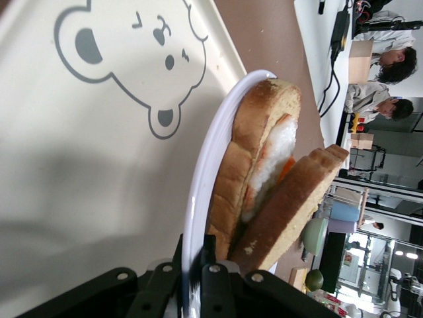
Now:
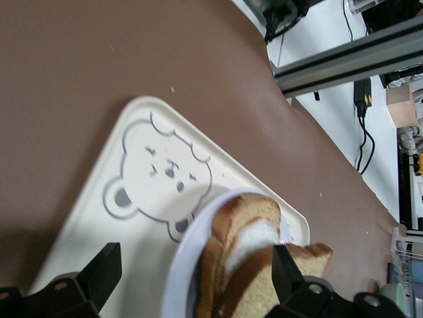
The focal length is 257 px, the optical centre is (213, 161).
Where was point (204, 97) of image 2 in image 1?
out of view
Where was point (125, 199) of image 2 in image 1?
[92, 50]
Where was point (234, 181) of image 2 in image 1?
[228, 79]
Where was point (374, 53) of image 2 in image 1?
out of view
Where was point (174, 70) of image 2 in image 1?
out of view
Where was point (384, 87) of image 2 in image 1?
[352, 37]
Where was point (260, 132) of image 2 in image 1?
[259, 31]
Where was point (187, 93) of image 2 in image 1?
out of view
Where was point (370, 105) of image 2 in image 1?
[343, 49]
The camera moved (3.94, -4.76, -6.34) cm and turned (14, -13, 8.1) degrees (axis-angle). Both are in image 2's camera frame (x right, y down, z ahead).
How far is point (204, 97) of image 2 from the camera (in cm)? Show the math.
Match in image 1: out of view, so can't triangulate
Estimated depth ≈ 30.2 cm
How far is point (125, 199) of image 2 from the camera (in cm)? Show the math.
Match in image 1: (92, 50)
Lens distortion: small
Corrected for the turn = (92, 50) rotated by (-14, 13, -8.1) degrees = (154, 136)
Parallax in y = 136 - 199 = -63 px
Pixels from centre = 136 - 161 = -25 px
Depth = (focal length × move down - pixels from centre × move ahead) / parallax = (257 × (-4.76) - (-25) × (-6.34)) / (-63) = (-1223.32 - 158.5) / (-63) = -1381.82 / (-63) = 21.9 cm
